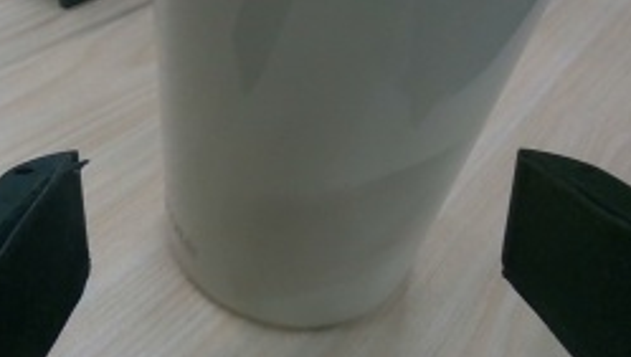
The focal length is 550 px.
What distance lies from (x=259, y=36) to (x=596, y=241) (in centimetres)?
5.9

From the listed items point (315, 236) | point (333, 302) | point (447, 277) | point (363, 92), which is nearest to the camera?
point (363, 92)

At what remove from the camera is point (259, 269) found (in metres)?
0.136

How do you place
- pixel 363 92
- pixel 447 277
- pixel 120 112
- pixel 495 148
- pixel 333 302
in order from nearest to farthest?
pixel 363 92 → pixel 333 302 → pixel 447 277 → pixel 120 112 → pixel 495 148

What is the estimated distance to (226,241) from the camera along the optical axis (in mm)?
132

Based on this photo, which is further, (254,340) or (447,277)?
(447,277)

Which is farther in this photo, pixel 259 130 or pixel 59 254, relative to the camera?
pixel 259 130

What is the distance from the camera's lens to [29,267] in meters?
0.073

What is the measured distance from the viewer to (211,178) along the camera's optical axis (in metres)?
0.121

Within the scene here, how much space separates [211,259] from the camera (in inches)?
5.58

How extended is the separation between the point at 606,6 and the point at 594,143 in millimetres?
135

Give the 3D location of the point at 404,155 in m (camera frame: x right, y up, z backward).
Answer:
(0.017, 0.005, -0.113)

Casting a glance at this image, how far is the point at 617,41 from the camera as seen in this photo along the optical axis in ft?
0.984

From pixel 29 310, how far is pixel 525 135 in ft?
0.672

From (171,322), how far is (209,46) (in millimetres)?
84

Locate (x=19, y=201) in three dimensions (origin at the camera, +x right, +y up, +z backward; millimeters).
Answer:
(-41, -3, -73)

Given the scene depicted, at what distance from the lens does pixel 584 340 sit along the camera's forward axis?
0.086 meters

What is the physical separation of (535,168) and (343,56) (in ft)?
0.119

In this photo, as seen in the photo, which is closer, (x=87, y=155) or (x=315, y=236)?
(x=315, y=236)

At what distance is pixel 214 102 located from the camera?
0.350 feet

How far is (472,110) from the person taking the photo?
0.357 ft

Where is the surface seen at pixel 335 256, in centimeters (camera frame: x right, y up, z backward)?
(0.4, -1.8, -13.1)

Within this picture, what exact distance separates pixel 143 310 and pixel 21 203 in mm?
85
